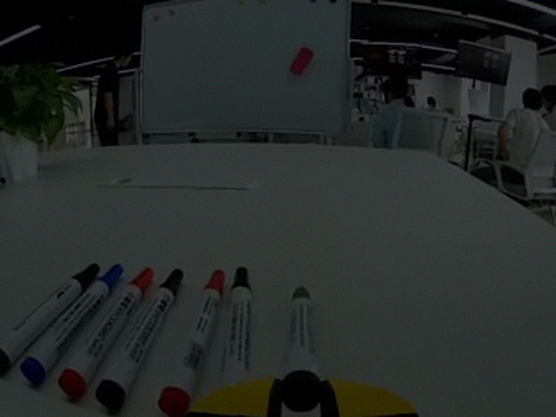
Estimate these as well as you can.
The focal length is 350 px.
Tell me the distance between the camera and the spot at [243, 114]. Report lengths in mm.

1384 mm

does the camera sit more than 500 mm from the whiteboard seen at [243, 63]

yes

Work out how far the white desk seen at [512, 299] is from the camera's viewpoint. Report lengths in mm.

221 mm

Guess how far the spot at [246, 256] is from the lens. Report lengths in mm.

306 mm

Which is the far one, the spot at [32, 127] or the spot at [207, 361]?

the spot at [32, 127]

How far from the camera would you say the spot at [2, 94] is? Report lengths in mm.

581 mm

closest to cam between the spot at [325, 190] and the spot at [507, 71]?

the spot at [325, 190]

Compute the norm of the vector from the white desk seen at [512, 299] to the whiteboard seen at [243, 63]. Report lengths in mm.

1317 mm

